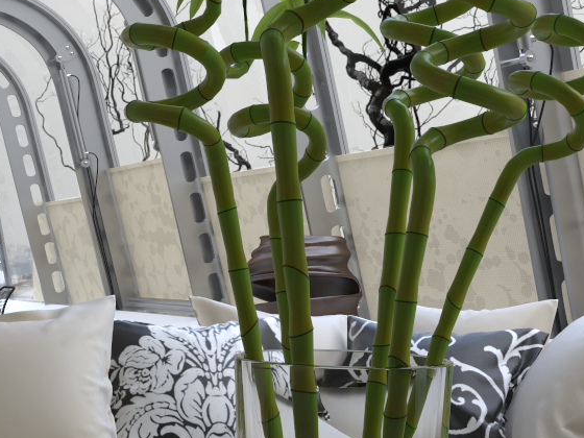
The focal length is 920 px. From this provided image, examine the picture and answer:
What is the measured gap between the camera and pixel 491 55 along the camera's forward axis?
4333 millimetres

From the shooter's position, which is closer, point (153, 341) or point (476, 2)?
point (476, 2)

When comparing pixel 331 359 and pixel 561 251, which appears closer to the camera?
pixel 331 359

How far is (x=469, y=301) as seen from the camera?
4713mm

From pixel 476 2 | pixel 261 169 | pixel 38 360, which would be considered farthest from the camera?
pixel 261 169

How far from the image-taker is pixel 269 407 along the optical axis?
78 cm

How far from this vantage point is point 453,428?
7.86ft

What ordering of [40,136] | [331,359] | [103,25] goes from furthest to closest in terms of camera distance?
1. [40,136]
2. [103,25]
3. [331,359]

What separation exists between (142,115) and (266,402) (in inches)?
11.4

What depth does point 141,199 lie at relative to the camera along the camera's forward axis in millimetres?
7373

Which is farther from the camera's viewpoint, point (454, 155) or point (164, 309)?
point (164, 309)

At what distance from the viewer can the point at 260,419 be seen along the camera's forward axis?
0.79m

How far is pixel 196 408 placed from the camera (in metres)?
2.24

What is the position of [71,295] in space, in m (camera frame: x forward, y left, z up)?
(9.11, 2.20, -0.76)

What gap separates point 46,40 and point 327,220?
3.44m

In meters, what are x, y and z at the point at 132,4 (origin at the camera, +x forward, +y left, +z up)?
(6.34, 1.09, 1.46)

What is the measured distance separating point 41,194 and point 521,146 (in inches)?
243

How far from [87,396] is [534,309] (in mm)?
1451

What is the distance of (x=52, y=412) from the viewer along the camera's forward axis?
6.67 feet

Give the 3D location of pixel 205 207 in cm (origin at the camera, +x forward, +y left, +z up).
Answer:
(661, 62, 9)

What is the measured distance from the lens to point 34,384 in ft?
6.72

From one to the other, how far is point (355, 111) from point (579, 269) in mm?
1665

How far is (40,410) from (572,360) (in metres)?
1.28
